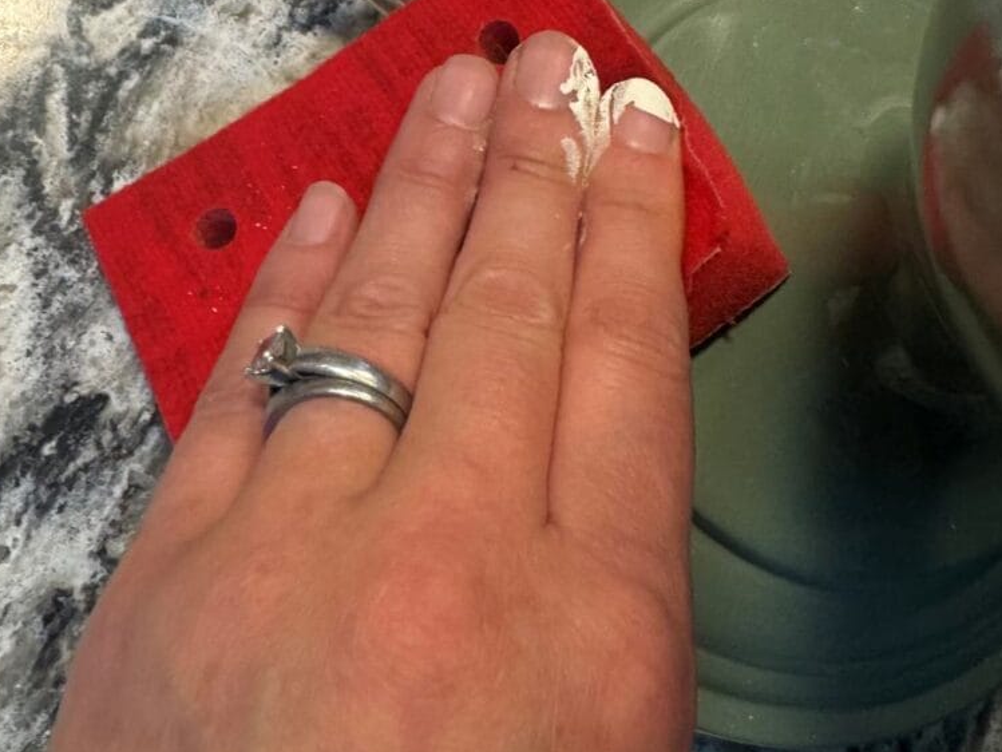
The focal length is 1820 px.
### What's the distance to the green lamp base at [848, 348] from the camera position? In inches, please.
11.0 in.

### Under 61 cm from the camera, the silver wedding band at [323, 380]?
Yes.

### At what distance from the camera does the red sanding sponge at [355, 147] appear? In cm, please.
28.6 cm.

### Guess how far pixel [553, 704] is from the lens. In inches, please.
9.0 in.

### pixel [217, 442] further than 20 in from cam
No.

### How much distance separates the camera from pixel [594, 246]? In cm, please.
26.5 cm.

